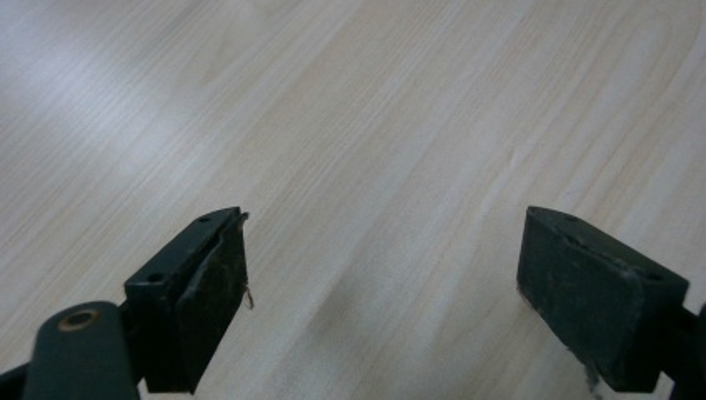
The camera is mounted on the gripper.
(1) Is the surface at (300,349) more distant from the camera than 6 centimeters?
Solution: yes
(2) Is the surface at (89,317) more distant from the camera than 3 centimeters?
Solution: yes
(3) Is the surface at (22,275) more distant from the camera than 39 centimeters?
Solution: no
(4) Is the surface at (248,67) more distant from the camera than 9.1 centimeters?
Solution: yes
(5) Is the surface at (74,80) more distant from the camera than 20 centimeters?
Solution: yes
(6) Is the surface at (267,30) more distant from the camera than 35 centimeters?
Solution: no
